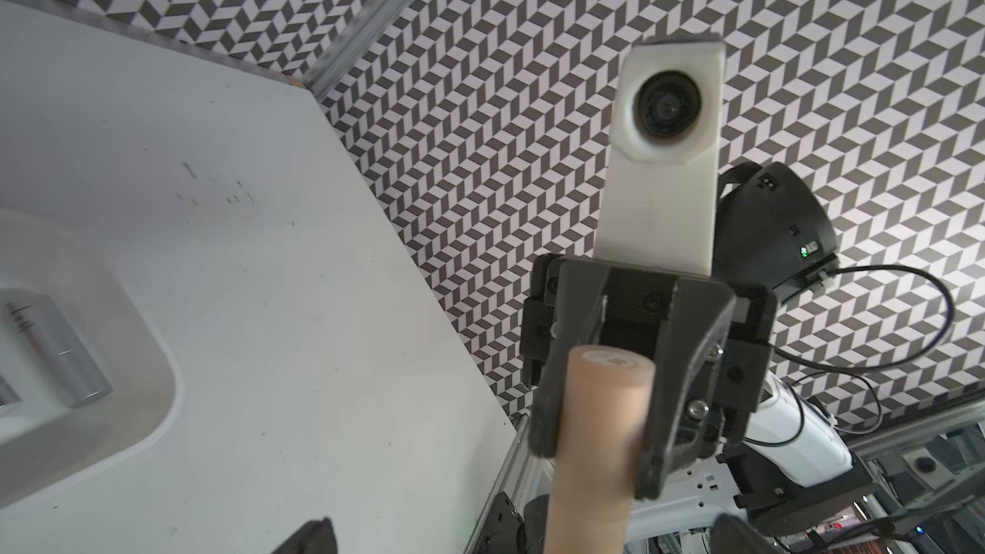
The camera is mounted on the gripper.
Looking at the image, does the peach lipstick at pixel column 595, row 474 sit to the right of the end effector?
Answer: Yes.
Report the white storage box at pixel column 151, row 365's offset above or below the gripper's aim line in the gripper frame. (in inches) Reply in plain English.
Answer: In the gripper's own frame, the vertical correction needed to align with the white storage box at pixel column 151, row 365 is 3.3 inches down.
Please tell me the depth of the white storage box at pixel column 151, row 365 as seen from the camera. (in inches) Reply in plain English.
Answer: The estimated depth of the white storage box at pixel column 151, row 365 from the camera is 11.6 inches.
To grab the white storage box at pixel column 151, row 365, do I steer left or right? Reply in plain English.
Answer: To line up with the white storage box at pixel column 151, row 365, the gripper must shift left.
